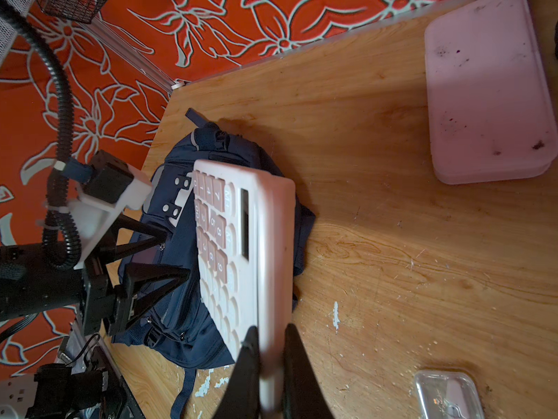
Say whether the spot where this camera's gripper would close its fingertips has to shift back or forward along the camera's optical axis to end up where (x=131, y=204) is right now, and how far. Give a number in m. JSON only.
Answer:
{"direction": "forward", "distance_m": 0.113}

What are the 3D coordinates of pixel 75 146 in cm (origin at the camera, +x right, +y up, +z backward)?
(-59.3, 17.1, -65.9)

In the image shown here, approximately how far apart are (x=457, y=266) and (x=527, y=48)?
210 millimetres

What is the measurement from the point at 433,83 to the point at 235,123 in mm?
382

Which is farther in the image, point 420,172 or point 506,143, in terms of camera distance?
point 420,172

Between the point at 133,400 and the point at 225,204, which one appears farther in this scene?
the point at 133,400

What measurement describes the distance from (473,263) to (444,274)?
26mm

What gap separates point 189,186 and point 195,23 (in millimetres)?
375

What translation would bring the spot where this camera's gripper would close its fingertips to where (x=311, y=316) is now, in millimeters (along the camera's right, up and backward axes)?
(45, -80, -210)

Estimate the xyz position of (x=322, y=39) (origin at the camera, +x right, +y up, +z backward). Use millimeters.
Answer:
(86, 315, -456)

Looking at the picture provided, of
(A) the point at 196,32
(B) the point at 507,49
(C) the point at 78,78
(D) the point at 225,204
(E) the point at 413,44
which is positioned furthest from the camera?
(C) the point at 78,78

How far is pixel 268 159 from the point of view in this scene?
37.1cm

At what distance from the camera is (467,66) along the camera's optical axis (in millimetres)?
256

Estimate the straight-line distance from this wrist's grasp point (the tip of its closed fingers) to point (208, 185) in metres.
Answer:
0.090

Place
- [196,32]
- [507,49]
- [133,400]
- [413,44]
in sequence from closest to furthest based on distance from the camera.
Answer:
[507,49]
[413,44]
[133,400]
[196,32]

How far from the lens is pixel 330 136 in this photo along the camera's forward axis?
36.8 cm

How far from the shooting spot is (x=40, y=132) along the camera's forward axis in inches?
23.28

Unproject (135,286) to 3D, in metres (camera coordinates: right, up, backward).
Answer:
(-0.135, -0.068, -0.219)

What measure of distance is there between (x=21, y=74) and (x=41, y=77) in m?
0.036

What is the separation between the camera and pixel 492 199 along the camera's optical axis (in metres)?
0.238

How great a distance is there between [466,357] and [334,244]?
0.515ft

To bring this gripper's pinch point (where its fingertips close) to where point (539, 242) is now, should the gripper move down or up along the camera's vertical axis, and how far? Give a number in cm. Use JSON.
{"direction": "up", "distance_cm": 2.1}

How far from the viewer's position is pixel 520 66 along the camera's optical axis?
0.229 metres

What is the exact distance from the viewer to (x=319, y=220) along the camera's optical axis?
1.108 ft

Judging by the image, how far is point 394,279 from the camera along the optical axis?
0.873 feet

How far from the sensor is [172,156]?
0.550 metres

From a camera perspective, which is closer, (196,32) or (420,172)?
(420,172)
